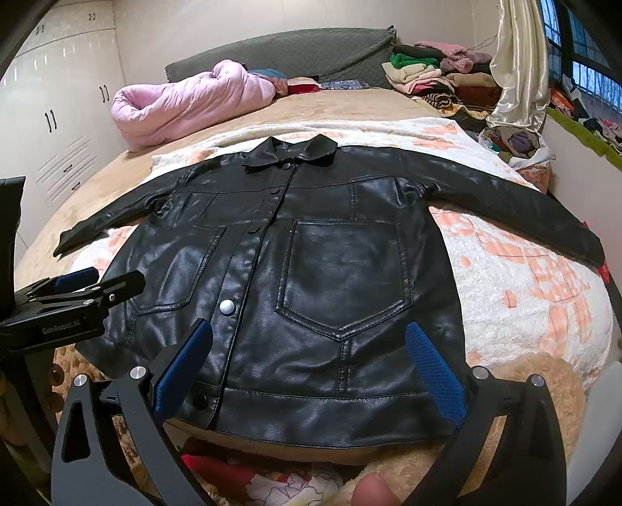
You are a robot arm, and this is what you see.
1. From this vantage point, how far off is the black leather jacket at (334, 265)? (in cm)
Somewhere near 24.2 centimetres.
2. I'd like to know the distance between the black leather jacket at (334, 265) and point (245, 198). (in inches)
About 8.4 inches.
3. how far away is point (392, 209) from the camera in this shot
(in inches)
I'd estimate 11.7 inches.
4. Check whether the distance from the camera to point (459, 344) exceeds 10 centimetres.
Yes.
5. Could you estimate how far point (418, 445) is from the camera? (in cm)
12.2 centimetres, roughly.
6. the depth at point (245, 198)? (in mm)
The depth is 374 millimetres.
